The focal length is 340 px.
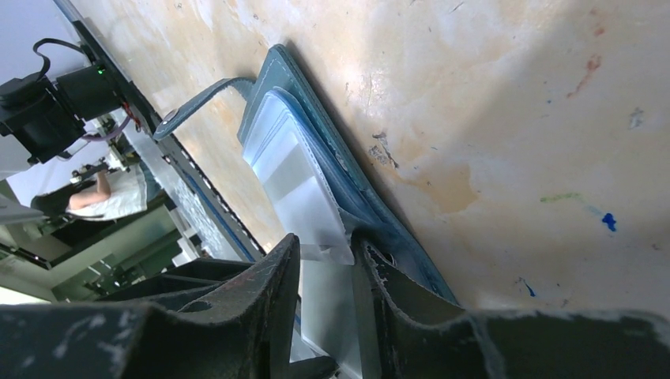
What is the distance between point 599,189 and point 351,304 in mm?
105

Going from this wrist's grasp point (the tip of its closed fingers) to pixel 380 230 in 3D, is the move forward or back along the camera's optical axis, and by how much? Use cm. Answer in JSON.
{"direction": "back", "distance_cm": 2.5}

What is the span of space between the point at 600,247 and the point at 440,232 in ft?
0.148

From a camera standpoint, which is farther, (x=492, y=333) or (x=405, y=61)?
(x=405, y=61)

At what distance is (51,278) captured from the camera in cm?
510.9

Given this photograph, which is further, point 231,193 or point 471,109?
point 231,193

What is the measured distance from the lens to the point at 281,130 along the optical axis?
13.4 cm

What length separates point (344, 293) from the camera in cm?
15.0

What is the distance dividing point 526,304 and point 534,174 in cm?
4.5

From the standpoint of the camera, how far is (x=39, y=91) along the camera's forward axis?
1.332 feet

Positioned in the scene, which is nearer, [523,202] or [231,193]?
[523,202]

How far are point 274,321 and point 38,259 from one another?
21.560 ft

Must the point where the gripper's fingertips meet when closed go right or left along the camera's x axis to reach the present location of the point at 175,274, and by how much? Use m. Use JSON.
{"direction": "left", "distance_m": 0.089}

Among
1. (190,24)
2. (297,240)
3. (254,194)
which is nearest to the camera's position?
(297,240)

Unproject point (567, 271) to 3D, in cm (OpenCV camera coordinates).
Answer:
(5.5, 1.9, 8.0)

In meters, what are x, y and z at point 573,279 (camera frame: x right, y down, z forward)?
(0.056, 0.021, 0.080)

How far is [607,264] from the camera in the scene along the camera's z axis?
71mm

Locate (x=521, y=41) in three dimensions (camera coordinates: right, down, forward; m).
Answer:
(0.034, -0.027, 0.061)

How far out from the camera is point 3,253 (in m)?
4.506

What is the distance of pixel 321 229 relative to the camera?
14.0cm

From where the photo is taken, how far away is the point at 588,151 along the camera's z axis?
0.204 feet

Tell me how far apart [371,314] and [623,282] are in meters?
0.053

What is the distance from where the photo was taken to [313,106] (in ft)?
0.380

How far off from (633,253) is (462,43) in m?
0.053

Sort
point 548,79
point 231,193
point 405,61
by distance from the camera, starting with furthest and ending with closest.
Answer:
1. point 231,193
2. point 405,61
3. point 548,79

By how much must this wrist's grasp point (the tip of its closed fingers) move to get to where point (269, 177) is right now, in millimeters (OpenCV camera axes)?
(-28, -28, 17)

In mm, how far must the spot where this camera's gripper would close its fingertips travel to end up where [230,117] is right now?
106
